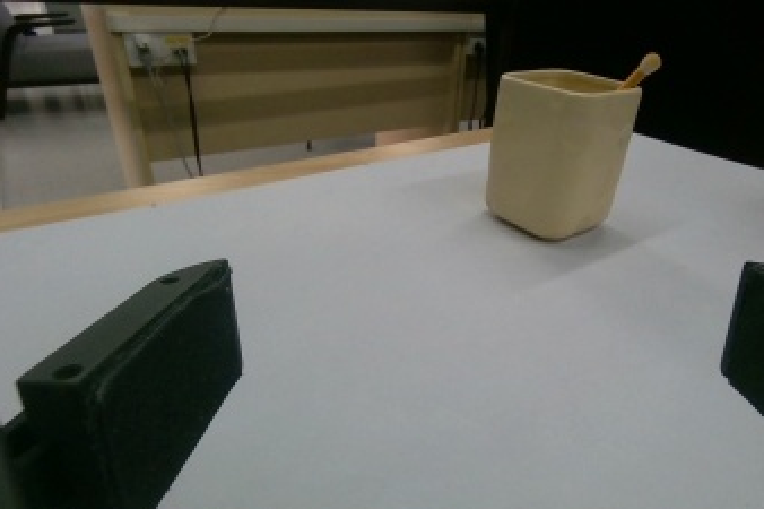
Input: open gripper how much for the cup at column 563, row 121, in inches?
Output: 3.9in.
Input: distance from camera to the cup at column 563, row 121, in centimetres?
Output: 32.9cm.
